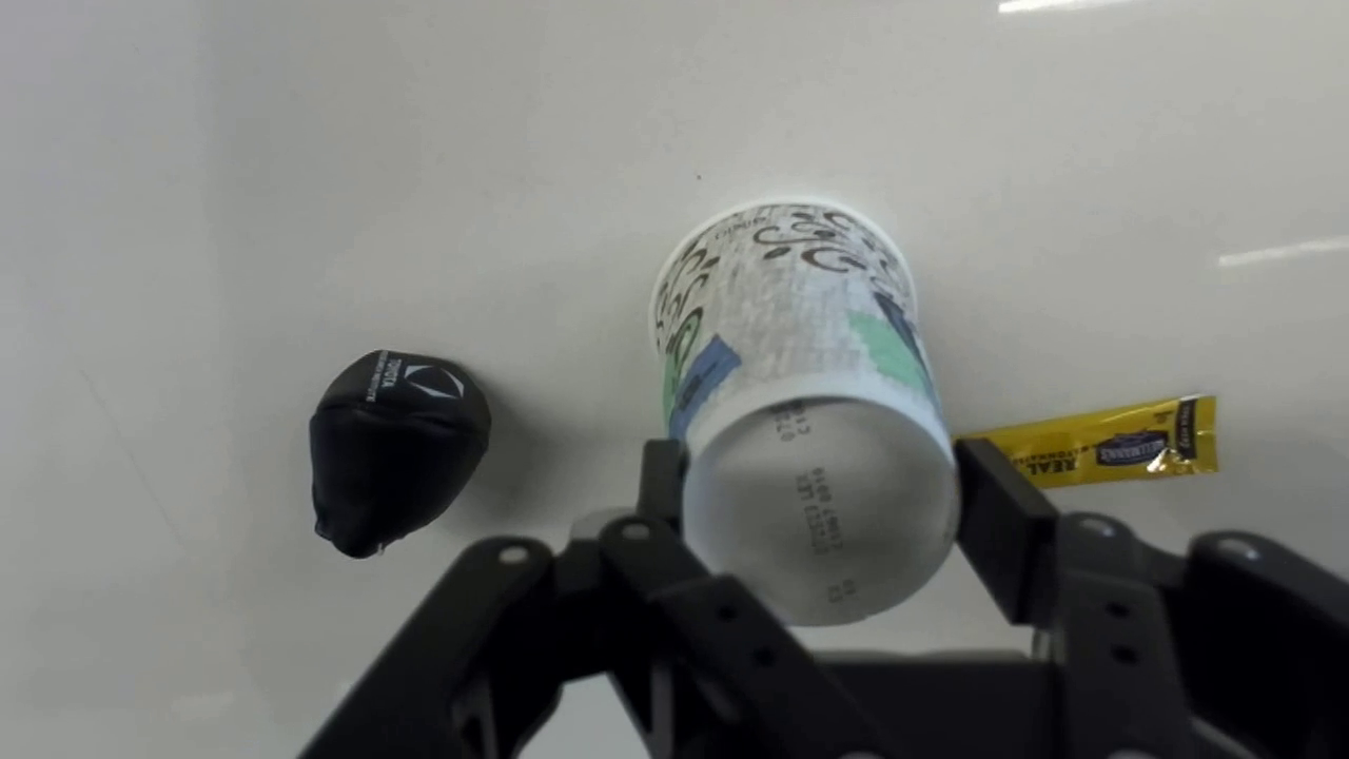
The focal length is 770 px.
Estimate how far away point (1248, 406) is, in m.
0.267
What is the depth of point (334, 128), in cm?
24.2
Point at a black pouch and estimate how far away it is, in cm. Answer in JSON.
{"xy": [401, 449], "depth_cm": 23.1}
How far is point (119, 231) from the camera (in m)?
0.261
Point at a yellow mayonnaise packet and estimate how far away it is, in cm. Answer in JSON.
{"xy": [1102, 443], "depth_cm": 27.1}
